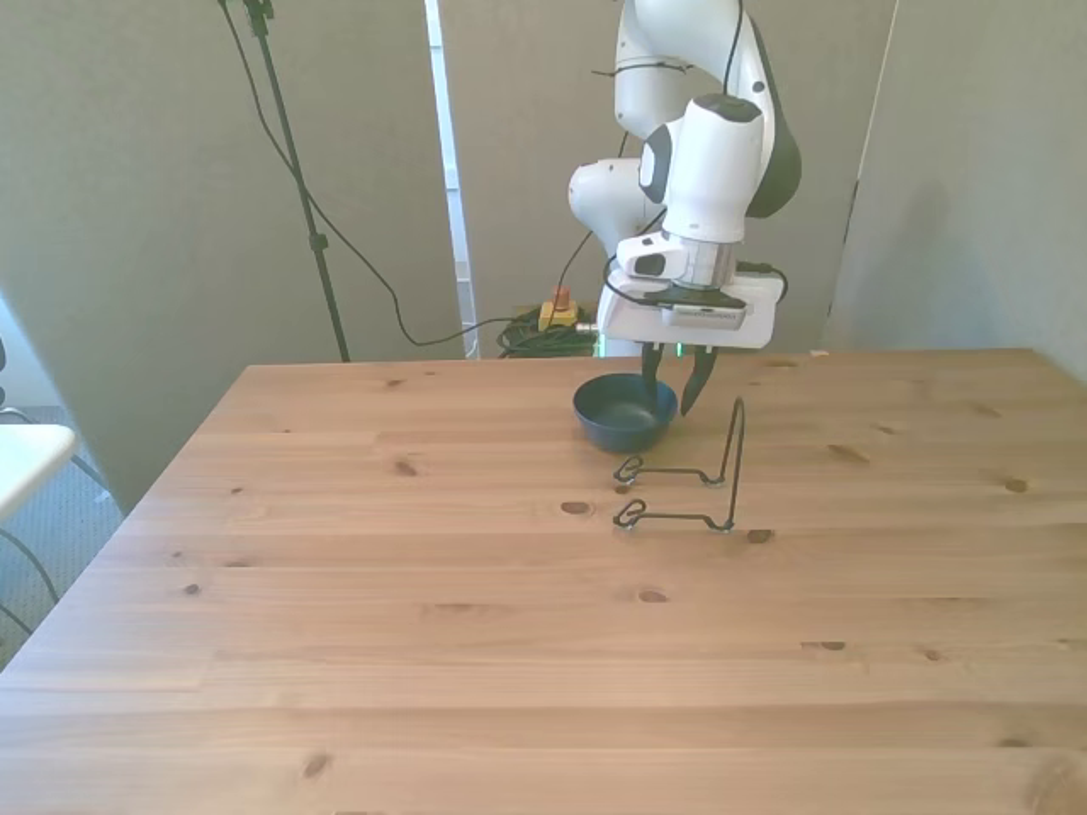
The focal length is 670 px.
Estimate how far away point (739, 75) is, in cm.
78.3
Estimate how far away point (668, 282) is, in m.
0.72
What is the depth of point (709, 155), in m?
0.64
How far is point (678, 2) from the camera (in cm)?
76.9
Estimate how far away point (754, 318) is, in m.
0.74
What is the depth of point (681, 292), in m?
0.72
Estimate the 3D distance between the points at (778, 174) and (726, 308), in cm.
15.6
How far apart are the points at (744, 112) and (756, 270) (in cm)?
16.8
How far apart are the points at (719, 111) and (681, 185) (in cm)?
7.4
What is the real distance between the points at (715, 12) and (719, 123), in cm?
23.7
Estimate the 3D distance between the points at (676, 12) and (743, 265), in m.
0.31
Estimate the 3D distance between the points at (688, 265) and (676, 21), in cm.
31.8
